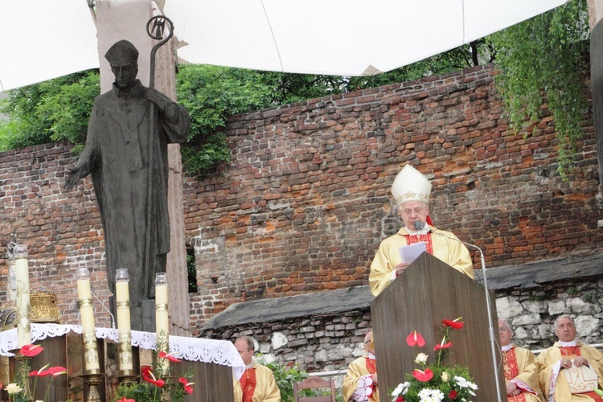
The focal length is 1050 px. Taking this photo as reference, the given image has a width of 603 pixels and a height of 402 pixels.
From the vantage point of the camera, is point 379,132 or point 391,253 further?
point 379,132

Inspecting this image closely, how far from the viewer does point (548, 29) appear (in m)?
11.6

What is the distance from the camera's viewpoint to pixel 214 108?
14672 mm

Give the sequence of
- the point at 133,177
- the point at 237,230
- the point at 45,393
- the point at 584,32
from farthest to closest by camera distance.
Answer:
the point at 237,230, the point at 584,32, the point at 133,177, the point at 45,393

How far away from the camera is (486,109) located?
518 inches

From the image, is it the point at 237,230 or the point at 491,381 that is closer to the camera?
the point at 491,381

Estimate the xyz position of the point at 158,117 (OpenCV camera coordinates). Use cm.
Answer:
(-89, -52, 656)

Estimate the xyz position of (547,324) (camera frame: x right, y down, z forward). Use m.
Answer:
(2.74, 1.38, 11.70)

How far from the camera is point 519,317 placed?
38.5 ft

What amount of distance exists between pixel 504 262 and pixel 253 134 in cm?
391

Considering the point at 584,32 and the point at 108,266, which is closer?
the point at 108,266

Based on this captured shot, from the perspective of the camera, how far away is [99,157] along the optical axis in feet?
21.4

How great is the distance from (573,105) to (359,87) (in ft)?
20.5

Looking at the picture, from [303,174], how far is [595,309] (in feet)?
14.7

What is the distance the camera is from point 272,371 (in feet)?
29.5

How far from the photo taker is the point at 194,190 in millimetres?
14664

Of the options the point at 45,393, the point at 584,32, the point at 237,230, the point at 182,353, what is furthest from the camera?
the point at 237,230

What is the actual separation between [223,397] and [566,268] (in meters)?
7.77

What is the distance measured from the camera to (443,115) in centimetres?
1345

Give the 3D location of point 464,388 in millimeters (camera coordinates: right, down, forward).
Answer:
(765, 882, 4922)

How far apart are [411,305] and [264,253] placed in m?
9.05

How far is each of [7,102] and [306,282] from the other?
24.1ft

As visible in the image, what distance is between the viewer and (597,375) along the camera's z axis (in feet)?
27.2
